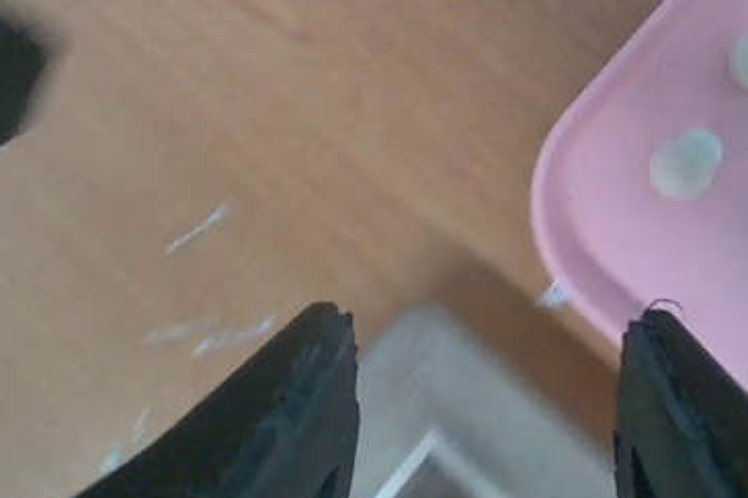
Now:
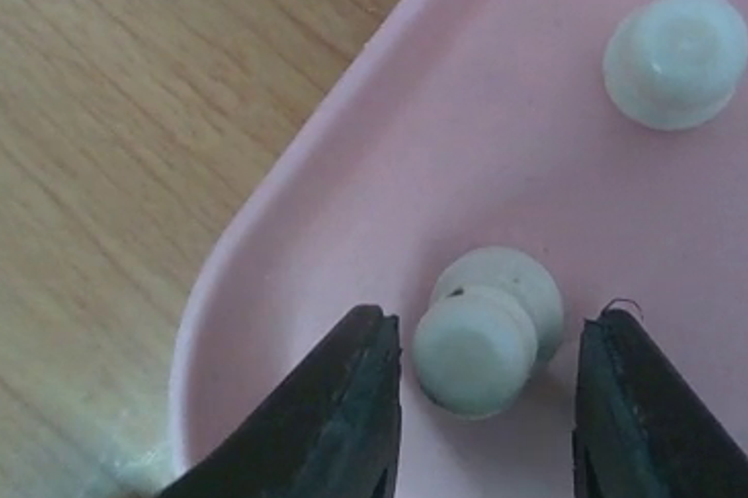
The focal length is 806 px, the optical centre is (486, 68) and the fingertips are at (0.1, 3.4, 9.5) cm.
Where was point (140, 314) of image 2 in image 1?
[483, 176]
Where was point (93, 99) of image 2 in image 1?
[461, 65]
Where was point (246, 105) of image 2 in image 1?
[544, 72]
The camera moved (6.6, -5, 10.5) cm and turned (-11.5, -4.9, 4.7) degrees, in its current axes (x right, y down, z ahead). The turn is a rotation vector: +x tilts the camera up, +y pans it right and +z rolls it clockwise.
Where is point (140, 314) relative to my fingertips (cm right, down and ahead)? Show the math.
In image 1: (483, 176)
Lens distortion: small
Corrected for the turn = (483, 176) rotated by (11.5, 4.9, -4.7) degrees = (554, 11)
Shift in x = 554 - 140 = 414 px
Pixels from centre = 554 - 486 = 68 px
Depth = (focal length * move right - pixels from centre * move ahead) / shift = (806 * 6.6 - 68 * 10.5) / 414 = (5319.6 - 714) / 414 = 4605.6 / 414 = 11.1 cm
Right of the camera = (x - centre x) * depth / focal length = (140 - 486) * 11.1 / 806 = -4.8 cm
Down from the camera = (y - centre y) * depth / focal length = (314 - 68) * 11.1 / 806 = 3.4 cm
From the fingertips = (right, down, depth) - fingertips = (-4.8, 3.4, 11.1) - (0.1, 3.4, 9.5) = (-4.9, 0.0, 1.6) cm
Between the fingers? maybe
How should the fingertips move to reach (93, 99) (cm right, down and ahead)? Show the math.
In image 1: (461, 65)
Lens distortion: small
Corrected for the turn = (461, 65) rotated by (11.5, 4.9, -4.7) degrees = (523, -100)
Shift in x = 523 - 93 = 430 px
Pixels from centre = 523 - 486 = 37 px
Depth = (focal length * move right - pixels from centre * move ahead) / shift = (806 * 6.6 - 37 * 10.5) / 430 = (5319.6 - 388.5) / 430 = 4931.1 / 430 = 11.5 cm
Right of the camera = (x - centre x) * depth / focal length = (93 - 486) * 11.5 / 806 = -5.6 cm
Down from the camera = (y - centre y) * depth / focal length = (99 - 68) * 11.5 / 806 = 0.4 cm
From the fingertips = (right, down, depth) - fingertips = (-5.6, 0.4, 11.5) - (0.1, 3.4, 9.5) = (-5.7, -3.0, 2.0) cm
Between the fingers? no
